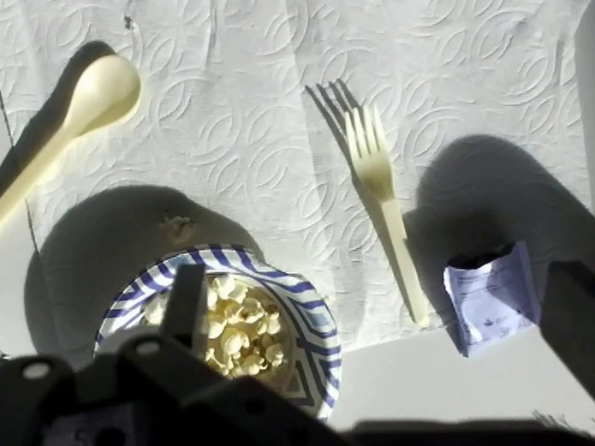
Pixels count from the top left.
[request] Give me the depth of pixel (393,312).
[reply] 41.9 cm, roughly.
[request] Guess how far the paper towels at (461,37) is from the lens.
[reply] Around 40.2 cm.
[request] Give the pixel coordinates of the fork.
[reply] (389,211)
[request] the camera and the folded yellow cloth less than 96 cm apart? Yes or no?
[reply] I don't see a folded yellow cloth.
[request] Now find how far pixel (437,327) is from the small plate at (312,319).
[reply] roughly 9.8 cm
